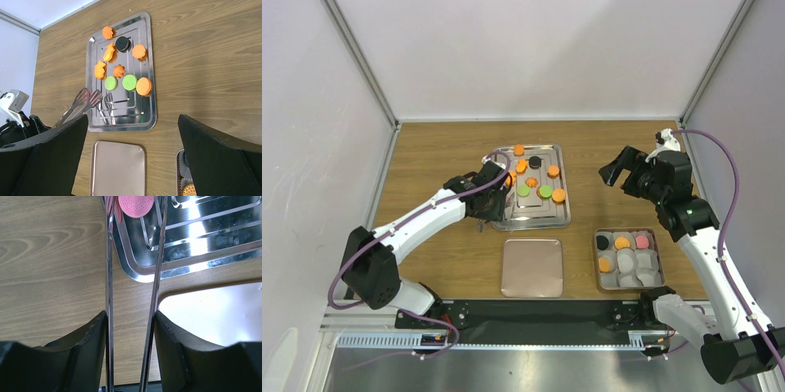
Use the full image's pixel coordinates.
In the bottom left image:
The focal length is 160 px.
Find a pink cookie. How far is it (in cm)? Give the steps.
Position in the image: (135, 203)
Edge pixels: (120, 207), (152, 207)
Apparent size = 152 - 120 = 32 px
True size ≈ 4.0 cm
Depth = focal length · true size / apparent size = 160 · 4.0 / 32 = 20.0 cm
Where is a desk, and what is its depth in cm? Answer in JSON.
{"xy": [49, 257], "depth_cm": 23.6}
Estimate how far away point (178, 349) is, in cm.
7.1
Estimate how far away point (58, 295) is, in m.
0.26
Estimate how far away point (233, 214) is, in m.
0.21
